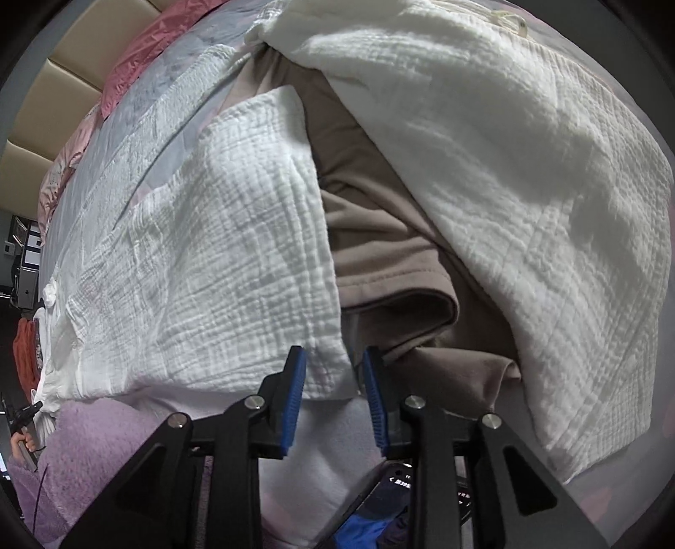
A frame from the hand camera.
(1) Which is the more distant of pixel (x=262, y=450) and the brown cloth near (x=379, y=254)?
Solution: brown cloth near (x=379, y=254)
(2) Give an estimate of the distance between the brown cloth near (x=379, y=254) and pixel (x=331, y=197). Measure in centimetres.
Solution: 4.1
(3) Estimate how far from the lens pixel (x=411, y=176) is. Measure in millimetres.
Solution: 130
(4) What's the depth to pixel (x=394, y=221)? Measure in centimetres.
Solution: 12.9
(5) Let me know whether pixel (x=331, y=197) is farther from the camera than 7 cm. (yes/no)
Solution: Yes
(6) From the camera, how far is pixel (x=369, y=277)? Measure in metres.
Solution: 0.125
